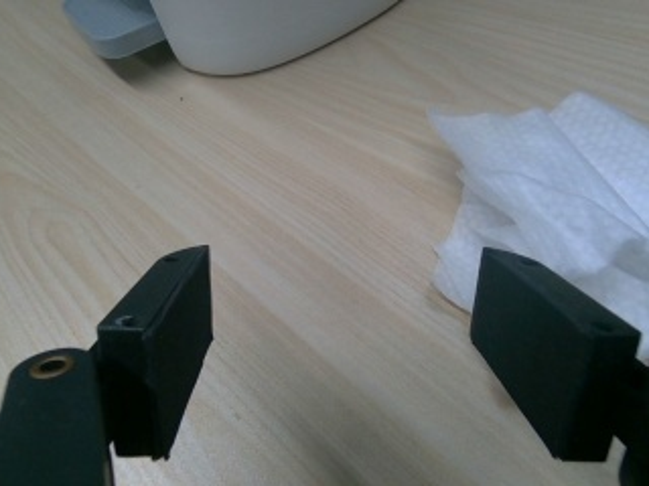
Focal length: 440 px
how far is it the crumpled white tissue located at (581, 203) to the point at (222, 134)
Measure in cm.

15.1 centimetres

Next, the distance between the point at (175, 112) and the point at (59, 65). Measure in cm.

10.0 centimetres

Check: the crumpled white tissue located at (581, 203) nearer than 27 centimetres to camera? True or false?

true

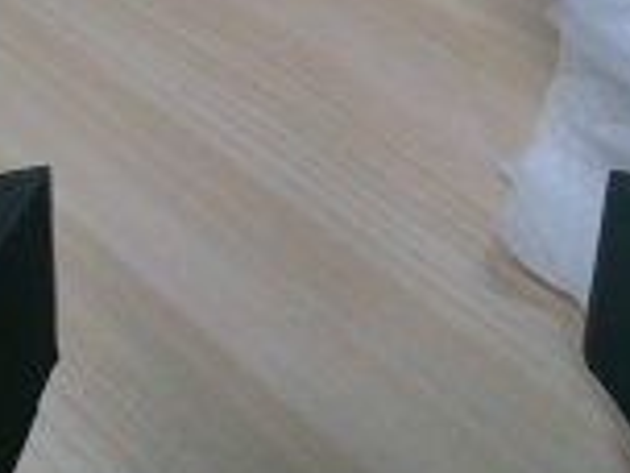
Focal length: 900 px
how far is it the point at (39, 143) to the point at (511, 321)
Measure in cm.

9.3 centimetres

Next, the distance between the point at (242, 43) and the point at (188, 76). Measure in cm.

1.3 centimetres

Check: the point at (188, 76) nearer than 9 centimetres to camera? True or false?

false

